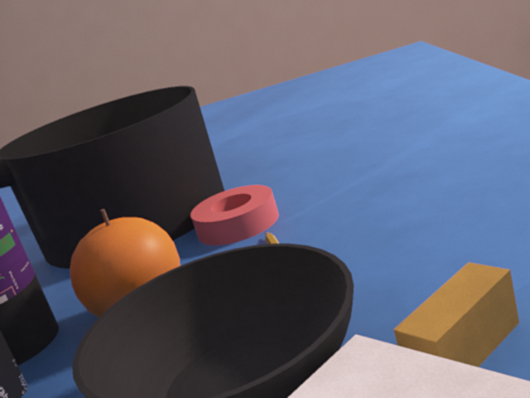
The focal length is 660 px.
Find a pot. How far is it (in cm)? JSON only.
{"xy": [113, 168], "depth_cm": 47.6}
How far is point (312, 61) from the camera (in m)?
2.912
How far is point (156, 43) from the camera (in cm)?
294.8
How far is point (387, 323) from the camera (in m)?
0.322
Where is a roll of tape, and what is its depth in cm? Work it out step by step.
Location: (235, 220)
Opposite edges: (195, 228), (274, 202)
Span in the image = √((274 - 195)² + (228 - 202)²) = 83 px
Physical span ≈ 6.1 cm
Distance = focal length · physical span / span in the image = 660 · 6.1 / 83 = 48.5 cm
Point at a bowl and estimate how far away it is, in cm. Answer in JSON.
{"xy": [221, 327], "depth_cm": 34.4}
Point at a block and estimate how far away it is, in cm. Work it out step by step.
Location: (464, 316)
Opposite edges: (437, 289), (493, 351)
Span in the image = √((493 - 437)² + (351 - 289)²) = 84 px
Physical span ≈ 3.4 cm
Distance = focal length · physical span / span in the image = 660 · 3.4 / 84 = 26.7 cm
